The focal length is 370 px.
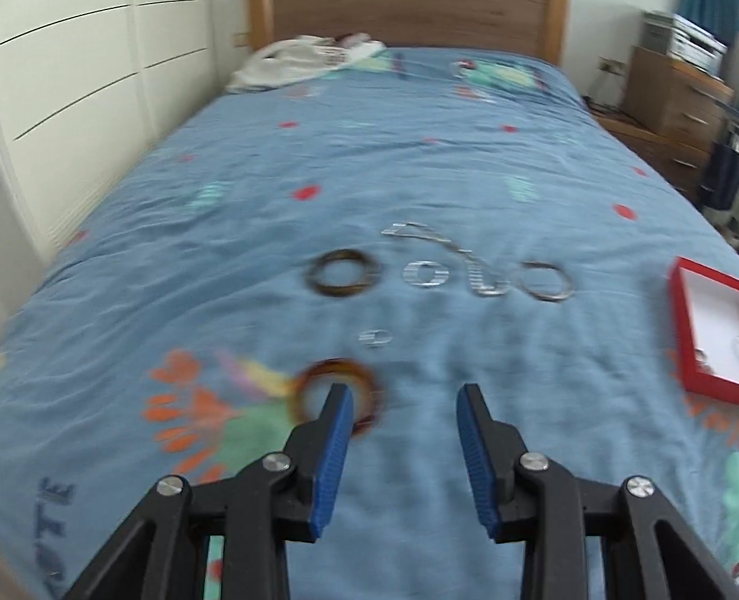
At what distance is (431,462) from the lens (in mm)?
264

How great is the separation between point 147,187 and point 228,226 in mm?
336

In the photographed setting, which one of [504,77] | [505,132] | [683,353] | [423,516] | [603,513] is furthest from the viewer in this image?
[504,77]

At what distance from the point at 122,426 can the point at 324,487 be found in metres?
0.324

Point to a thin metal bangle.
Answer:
[542,280]

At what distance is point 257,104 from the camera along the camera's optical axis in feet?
3.242

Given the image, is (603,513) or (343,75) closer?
(603,513)

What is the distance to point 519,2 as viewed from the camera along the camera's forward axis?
1.176 meters

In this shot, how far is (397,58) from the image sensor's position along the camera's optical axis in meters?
1.192

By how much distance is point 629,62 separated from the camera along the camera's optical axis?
1.276 metres

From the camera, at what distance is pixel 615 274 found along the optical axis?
39.5 centimetres

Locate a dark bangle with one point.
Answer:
(344, 279)

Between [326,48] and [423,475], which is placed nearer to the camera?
[423,475]

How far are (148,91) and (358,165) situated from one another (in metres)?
1.198

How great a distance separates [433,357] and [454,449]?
90 millimetres

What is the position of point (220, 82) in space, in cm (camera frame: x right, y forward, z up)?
(-86.8, 165.8, 120.8)

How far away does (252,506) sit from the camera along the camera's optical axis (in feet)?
0.211

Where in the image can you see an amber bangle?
[316, 383]

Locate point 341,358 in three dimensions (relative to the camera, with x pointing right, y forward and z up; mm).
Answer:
(-26, 331, -53)

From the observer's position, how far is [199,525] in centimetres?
6.6
